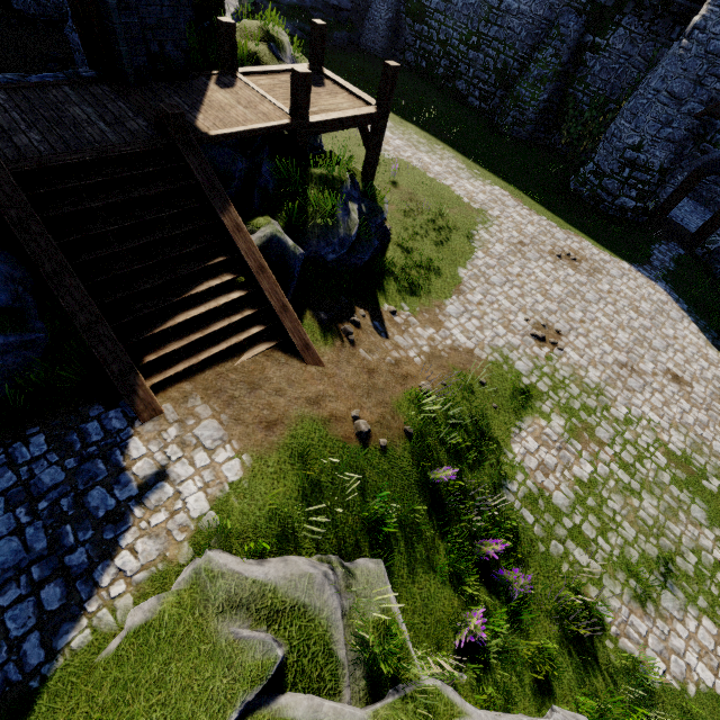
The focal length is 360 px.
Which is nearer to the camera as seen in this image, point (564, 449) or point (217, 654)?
point (217, 654)

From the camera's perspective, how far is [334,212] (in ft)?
28.5

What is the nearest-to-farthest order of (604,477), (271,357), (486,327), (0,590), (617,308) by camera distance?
1. (0,590)
2. (271,357)
3. (604,477)
4. (486,327)
5. (617,308)

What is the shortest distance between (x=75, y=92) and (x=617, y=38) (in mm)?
25265

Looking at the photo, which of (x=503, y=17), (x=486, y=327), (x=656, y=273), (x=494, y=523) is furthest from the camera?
(x=503, y=17)

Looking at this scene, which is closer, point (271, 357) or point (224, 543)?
point (224, 543)

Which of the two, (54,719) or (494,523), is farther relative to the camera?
(494,523)

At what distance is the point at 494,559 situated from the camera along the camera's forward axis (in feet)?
24.9

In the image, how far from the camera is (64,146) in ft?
20.5

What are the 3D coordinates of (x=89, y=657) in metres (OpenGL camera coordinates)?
(-3.12, -3.44, -4.16)

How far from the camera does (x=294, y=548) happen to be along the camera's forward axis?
5539mm

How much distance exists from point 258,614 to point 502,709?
4691mm

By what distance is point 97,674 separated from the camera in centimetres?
403

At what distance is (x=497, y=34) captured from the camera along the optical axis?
886 inches

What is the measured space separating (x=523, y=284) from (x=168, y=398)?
12.4 metres

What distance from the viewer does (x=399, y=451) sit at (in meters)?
7.66

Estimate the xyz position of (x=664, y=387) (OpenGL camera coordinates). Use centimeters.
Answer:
(990, -90, -1171)

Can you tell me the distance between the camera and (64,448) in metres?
5.36

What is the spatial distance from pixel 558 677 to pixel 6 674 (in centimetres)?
830

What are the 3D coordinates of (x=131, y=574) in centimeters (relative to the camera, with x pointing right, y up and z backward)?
(-297, -278, -467)

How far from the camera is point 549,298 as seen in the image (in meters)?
13.3

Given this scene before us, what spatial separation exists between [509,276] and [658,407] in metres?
6.38

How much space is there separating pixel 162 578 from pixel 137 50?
1028cm
